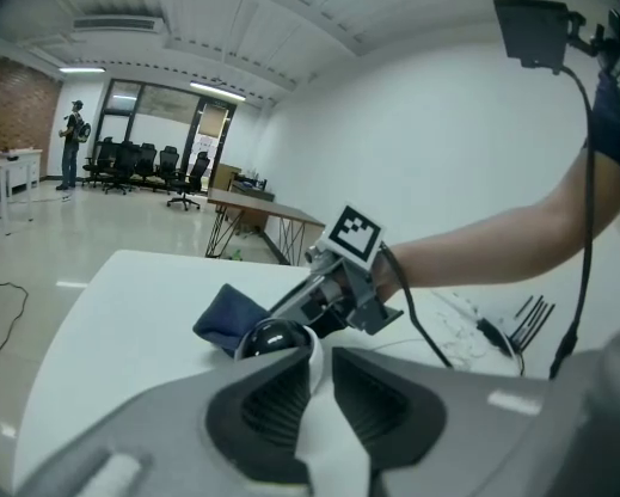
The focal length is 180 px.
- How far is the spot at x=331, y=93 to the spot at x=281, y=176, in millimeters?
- 1298 mm
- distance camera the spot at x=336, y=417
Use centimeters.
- 14.7 cm
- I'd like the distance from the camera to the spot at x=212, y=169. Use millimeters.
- 4077 mm
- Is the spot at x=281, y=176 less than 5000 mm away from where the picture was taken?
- Yes
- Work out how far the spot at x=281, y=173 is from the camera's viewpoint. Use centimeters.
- 260.1 cm
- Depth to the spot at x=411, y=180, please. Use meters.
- 0.987 m
